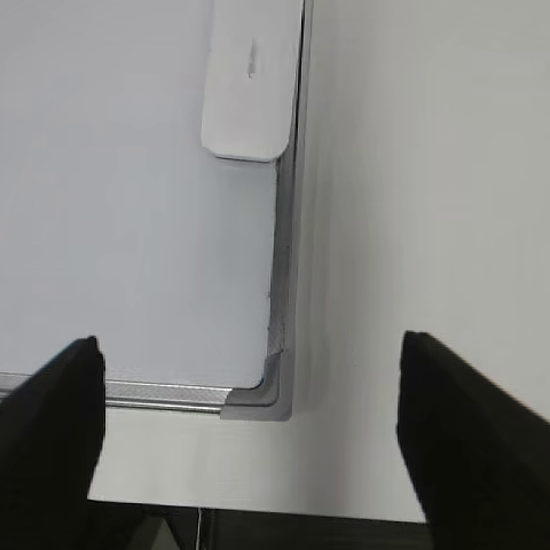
1. What vertical jog, in the gripper's frame, puts the fingertips in line with the white rounded-rectangular plastic eraser at column 256, row 33, in cm? No need to be exact. Count down as positive.
-5
2. In the direction the fingers point, how far is the white rounded-rectangular plastic eraser at column 256, row 33 ahead of the jaws, in cm? No need to be exact.
35
3. What direction, left or right, puts the gripper in line with the white rounded-rectangular plastic eraser at column 256, row 33?
right
